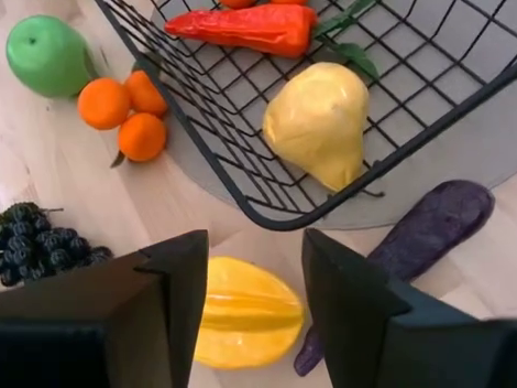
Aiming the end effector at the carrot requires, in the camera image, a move up.
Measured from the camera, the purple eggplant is 210 millimetres away.
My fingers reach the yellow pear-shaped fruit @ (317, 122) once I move 51 millimetres right, 17 millimetres up and 122 millimetres forward.
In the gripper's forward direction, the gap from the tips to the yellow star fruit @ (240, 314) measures 70 millimetres.
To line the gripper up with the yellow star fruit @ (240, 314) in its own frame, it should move 3 millimetres right and 83 millimetres down.
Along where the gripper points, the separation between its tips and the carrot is 234 millimetres.
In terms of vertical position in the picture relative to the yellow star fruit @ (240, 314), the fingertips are further up.
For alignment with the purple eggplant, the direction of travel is right.
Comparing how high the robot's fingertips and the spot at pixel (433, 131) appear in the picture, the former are lower.
